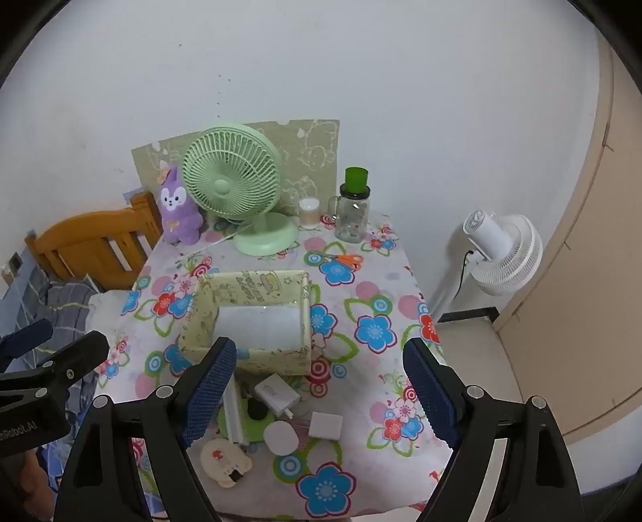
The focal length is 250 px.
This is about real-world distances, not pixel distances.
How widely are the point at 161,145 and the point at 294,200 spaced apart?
0.431 meters

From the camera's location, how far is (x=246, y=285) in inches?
17.06

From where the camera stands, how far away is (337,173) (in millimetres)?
638

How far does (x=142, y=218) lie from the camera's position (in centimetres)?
61.8

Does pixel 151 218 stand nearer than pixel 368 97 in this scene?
No

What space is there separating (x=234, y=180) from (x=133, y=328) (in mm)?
393

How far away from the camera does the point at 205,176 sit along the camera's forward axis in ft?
1.299

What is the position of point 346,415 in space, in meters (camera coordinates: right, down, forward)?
(0.043, 0.219, 0.341)

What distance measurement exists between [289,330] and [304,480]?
10.45 inches

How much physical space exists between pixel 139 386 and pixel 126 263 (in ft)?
2.181

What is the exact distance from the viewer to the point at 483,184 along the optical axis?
658 mm

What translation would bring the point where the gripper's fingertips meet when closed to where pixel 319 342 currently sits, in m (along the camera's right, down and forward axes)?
(0.000, 0.084, 0.305)

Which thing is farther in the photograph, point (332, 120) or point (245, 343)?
point (332, 120)

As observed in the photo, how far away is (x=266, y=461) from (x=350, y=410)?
0.510 feet

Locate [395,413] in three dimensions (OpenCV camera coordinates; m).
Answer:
(0.122, 0.222, 0.338)

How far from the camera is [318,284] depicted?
1.743 ft

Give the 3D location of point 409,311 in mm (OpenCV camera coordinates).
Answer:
(185, 75, 480)

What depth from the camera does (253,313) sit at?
466 mm

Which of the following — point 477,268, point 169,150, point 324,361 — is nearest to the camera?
point 324,361

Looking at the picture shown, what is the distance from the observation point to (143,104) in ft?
1.342

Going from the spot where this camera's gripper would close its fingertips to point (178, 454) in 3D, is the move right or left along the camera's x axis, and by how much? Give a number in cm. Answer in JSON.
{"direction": "left", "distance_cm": 4.0}

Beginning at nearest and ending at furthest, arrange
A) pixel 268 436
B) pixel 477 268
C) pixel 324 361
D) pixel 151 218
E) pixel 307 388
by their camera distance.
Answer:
pixel 268 436, pixel 307 388, pixel 324 361, pixel 151 218, pixel 477 268

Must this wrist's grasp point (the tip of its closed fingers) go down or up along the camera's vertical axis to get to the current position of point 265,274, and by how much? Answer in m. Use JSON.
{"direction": "up", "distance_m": 0.038}

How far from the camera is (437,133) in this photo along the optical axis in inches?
21.52

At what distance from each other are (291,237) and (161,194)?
15.54 inches

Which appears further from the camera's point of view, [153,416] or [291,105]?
[291,105]

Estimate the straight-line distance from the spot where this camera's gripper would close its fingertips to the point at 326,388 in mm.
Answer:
286
